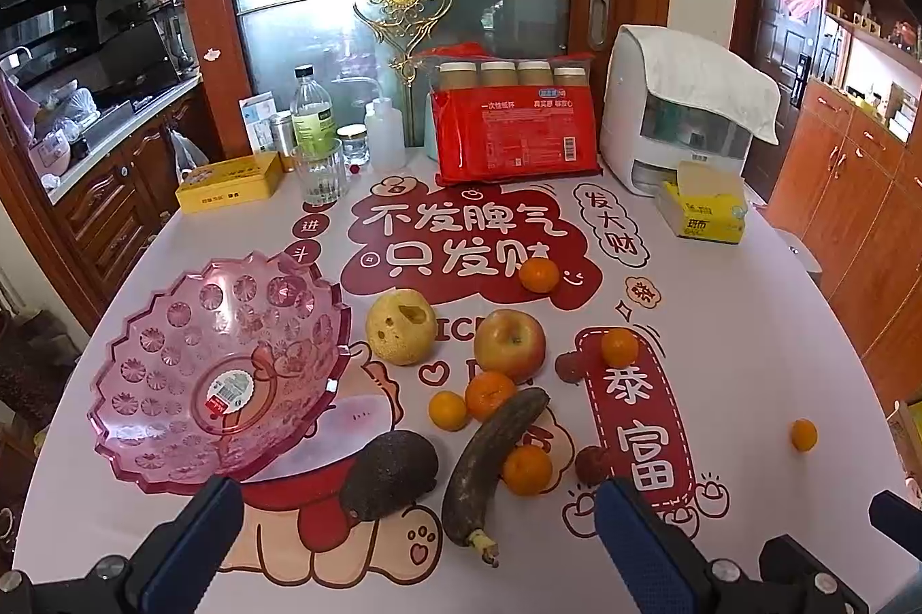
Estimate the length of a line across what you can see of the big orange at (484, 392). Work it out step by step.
Physical size ≈ 4.3 cm
Edges: (468, 408), (505, 374)
Size in pixels = √((505 − 468)² + (408 − 374)²) = 50 px
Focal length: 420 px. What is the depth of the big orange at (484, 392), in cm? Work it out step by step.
Depth = focal length × physical size / size in pixels = 420 × 4.3 / 50 = 36.1 cm
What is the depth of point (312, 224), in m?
0.579
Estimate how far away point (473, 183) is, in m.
0.629
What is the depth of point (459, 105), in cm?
52.4
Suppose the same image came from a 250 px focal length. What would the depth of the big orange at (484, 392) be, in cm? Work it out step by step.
Depth = focal length × physical size / size in pixels = 250 × 4.3 / 50 = 21.5 cm
